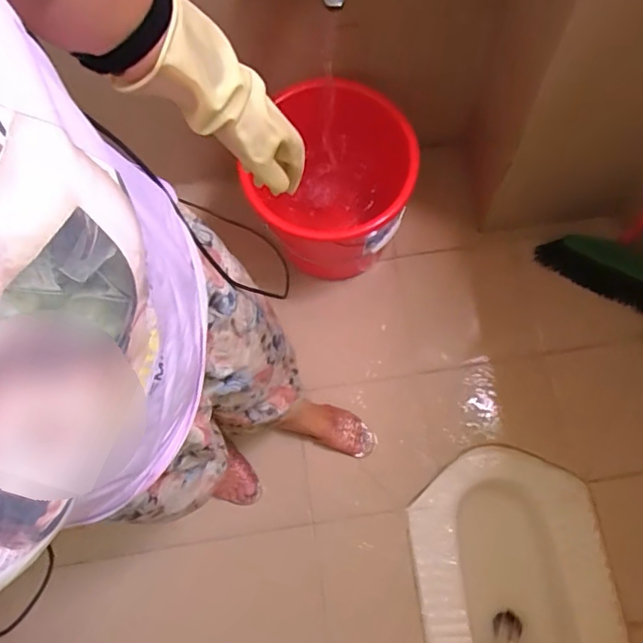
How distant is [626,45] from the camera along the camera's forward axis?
97.0 centimetres

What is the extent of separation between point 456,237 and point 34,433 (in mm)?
1257

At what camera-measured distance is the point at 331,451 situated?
1.24 meters

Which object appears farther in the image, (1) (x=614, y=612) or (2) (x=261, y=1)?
(1) (x=614, y=612)

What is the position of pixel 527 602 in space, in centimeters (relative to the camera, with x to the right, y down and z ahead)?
(49.3, 67.2, 122.7)

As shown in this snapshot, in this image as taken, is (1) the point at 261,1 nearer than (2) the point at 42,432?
No

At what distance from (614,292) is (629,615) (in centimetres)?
73.3

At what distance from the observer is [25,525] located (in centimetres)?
21.8

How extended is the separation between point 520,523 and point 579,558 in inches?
5.55

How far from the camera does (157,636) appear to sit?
112.9 cm

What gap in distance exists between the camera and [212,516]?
1.22m

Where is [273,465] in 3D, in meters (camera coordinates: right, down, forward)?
(-0.108, 0.339, 1.243)

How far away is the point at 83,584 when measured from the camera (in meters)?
1.15

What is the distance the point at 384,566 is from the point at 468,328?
23.16 inches

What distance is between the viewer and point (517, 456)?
1200 millimetres

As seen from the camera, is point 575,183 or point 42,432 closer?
point 42,432

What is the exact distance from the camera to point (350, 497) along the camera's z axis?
1208mm

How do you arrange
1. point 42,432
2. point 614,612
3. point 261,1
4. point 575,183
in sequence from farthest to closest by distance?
point 575,183
point 614,612
point 261,1
point 42,432

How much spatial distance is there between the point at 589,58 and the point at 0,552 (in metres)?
1.19

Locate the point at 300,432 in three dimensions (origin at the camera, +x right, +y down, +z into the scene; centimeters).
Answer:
(-4.4, 25.3, 120.2)

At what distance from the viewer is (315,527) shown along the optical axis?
1199mm

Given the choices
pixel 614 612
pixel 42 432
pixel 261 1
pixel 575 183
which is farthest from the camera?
pixel 575 183

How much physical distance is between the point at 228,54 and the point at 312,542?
102.9cm
